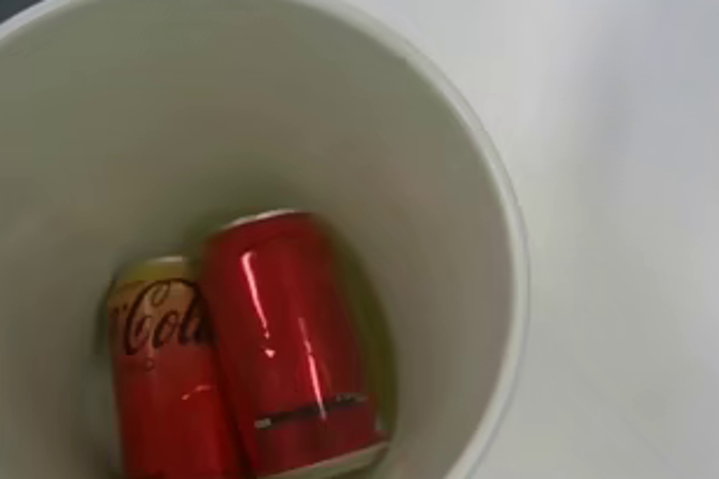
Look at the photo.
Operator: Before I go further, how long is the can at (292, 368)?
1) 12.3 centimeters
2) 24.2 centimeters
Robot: 1
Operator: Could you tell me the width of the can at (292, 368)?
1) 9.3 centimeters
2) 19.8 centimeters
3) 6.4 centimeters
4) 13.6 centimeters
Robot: 3
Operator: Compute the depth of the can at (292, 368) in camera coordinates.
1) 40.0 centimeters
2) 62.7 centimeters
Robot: 1
